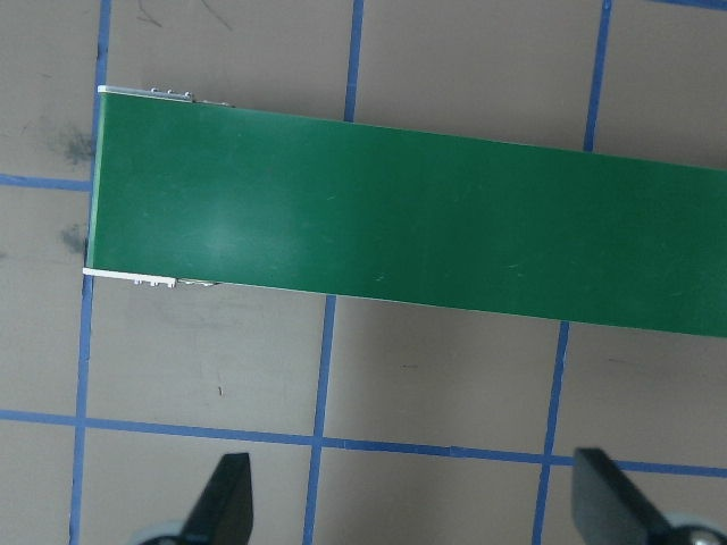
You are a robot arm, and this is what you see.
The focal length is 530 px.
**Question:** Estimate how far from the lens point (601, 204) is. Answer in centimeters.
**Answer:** 46.0 cm

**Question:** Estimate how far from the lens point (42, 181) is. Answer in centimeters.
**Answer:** 51.2 cm

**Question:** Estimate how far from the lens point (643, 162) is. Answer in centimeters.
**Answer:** 46.1 cm

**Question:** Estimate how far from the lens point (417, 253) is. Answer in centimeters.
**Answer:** 45.6 cm

